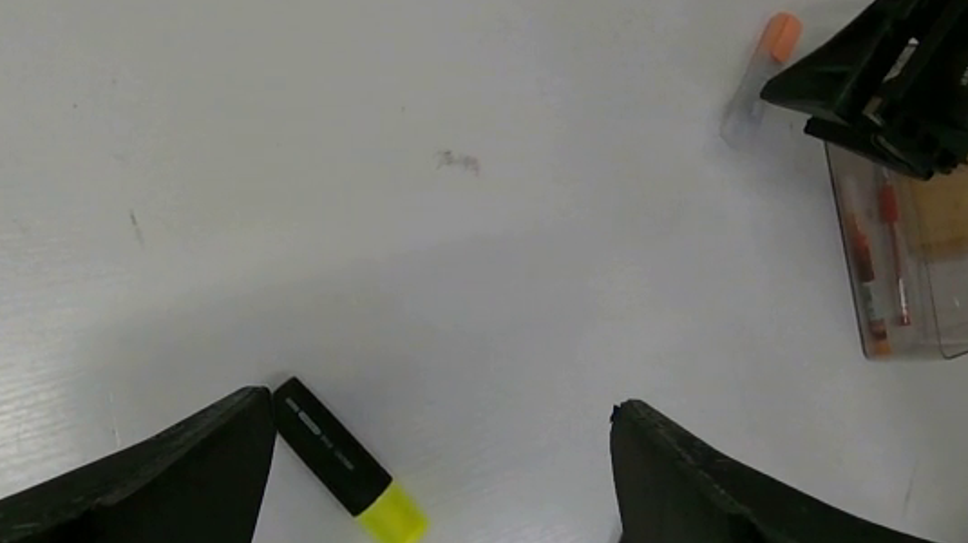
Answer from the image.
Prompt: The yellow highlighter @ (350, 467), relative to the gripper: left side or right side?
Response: I'm going with left.

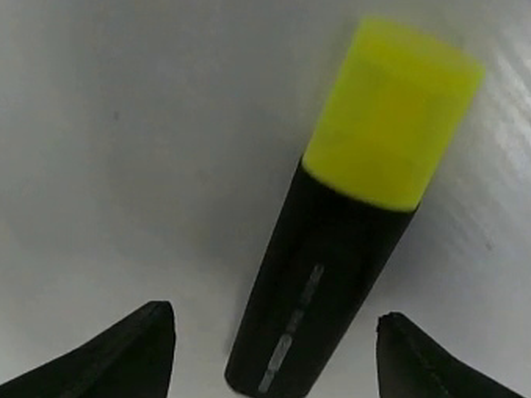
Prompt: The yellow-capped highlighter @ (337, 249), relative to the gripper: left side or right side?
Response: I'm going with right.

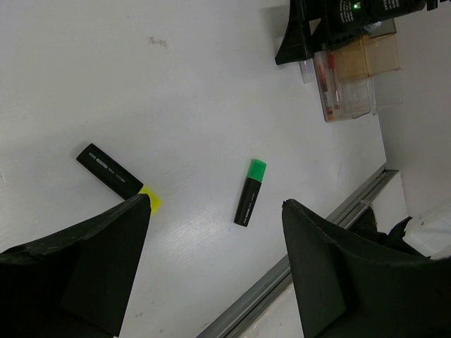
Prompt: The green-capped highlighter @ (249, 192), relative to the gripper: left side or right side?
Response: I'm going with right.

